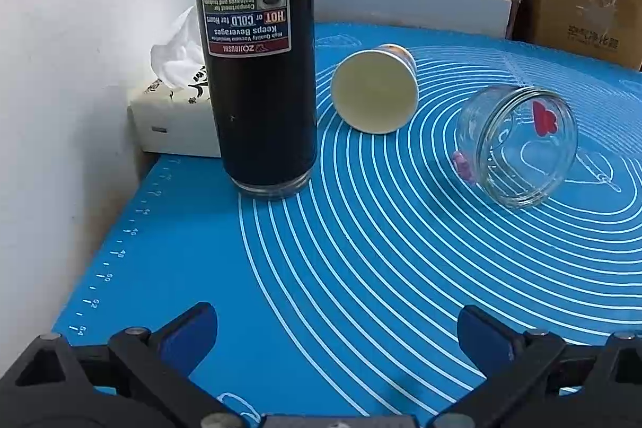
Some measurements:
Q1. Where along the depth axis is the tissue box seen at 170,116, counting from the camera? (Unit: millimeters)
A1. 271 millimeters

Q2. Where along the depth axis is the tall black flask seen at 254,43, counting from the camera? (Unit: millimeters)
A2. 181 millimeters

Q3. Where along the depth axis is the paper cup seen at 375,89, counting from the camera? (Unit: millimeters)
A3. 296 millimeters

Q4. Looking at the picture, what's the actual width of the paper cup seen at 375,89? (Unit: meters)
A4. 0.070 meters

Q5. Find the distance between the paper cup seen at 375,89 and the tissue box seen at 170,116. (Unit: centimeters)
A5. 15.8 centimeters

